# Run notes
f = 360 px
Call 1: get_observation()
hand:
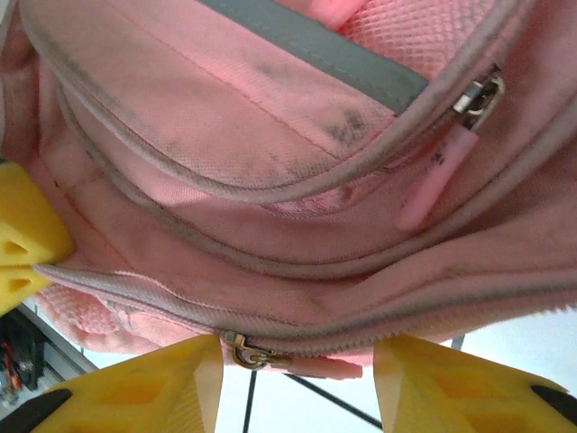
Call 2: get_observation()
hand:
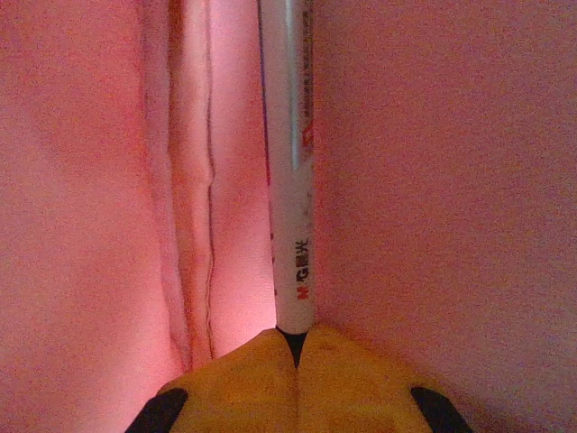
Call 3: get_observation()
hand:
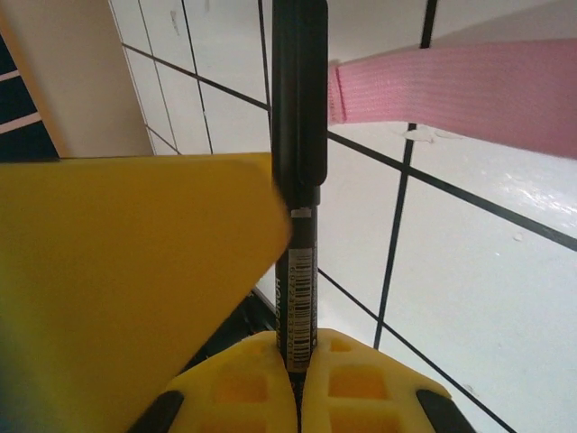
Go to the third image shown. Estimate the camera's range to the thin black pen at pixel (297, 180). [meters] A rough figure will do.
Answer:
The z-distance from the camera to the thin black pen at pixel (297, 180) is 0.07 metres.
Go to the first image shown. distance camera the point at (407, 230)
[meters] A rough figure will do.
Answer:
The camera is separated from the point at (407, 230) by 0.11 metres.
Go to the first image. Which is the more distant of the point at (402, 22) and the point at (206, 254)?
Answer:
Between the point at (402, 22) and the point at (206, 254), the greater distance from the camera belongs to the point at (206, 254).
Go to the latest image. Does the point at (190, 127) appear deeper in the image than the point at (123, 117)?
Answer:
No
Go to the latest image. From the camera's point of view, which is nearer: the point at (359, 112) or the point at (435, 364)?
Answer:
Of the point at (359, 112) and the point at (435, 364), the one in front from the camera's view is the point at (359, 112).
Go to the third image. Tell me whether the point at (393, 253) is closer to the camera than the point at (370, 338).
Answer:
Yes
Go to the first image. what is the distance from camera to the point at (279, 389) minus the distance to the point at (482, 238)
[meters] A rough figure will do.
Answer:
The front-to-back separation from the point at (482, 238) back to the point at (279, 389) is 0.11 metres.
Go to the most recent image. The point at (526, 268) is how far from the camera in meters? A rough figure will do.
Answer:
The camera's distance to the point at (526, 268) comes out to 0.12 metres.
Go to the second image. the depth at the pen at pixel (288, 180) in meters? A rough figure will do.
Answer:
Looking through the camera, the pen at pixel (288, 180) is about 0.07 metres away.
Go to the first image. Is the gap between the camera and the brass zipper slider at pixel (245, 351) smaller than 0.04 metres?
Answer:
No
